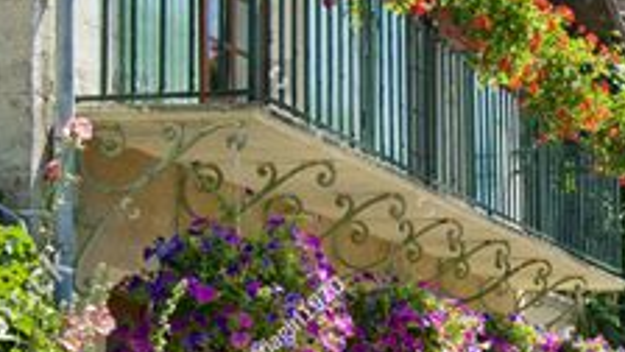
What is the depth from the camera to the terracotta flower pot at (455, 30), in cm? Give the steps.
Edges: (436, 11), (471, 51)
Actual size across the view ≈ 31.4 cm
Size in pixels = √((471 - 436)² + (51 - 11)²) = 53 px
Focal length ≈ 1720 px
Depth = focal length · actual size / size in pixels = 1720 · 31.4 / 53 = 1019.0 cm
